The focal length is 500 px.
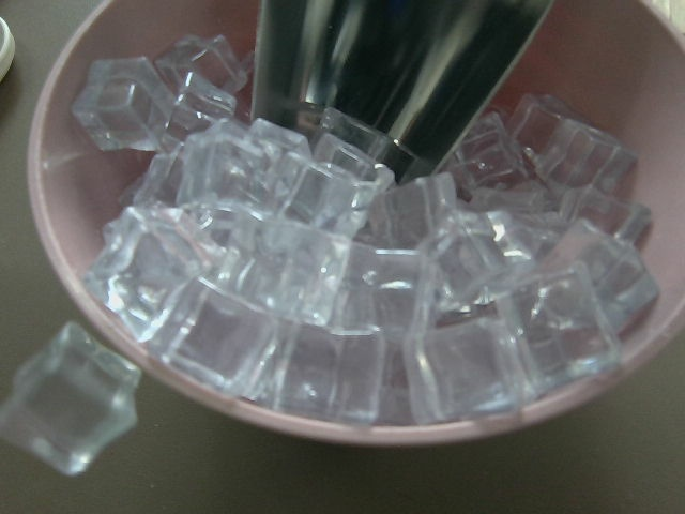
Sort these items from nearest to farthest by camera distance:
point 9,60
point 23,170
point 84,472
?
1. point 84,472
2. point 23,170
3. point 9,60

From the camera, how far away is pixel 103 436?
20.3 centimetres

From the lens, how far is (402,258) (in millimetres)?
156

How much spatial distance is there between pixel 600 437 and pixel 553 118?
0.130 meters

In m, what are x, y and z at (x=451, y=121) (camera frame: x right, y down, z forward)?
(0.041, -0.053, 0.191)

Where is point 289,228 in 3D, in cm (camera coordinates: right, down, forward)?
(-1.7, -1.0, 16.0)

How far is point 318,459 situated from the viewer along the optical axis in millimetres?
198

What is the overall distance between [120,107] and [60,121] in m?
0.023

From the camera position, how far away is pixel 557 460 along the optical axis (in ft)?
0.647

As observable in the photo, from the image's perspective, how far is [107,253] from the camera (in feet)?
0.472

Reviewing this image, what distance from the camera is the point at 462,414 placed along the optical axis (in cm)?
12.7

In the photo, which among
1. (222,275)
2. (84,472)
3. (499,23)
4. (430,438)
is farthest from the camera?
(84,472)

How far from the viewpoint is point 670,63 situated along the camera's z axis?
159 millimetres

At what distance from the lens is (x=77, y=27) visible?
0.296 m

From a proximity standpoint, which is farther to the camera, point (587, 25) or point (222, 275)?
point (587, 25)

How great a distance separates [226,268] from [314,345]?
37mm

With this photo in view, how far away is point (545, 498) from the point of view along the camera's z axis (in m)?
0.192

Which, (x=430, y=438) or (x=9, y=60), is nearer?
(x=430, y=438)

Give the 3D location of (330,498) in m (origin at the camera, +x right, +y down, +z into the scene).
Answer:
(-0.005, 0.092, 0.192)

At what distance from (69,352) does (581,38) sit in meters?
0.244

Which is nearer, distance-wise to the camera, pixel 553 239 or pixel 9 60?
pixel 553 239

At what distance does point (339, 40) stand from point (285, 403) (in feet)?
0.446

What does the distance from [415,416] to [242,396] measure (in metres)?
0.045
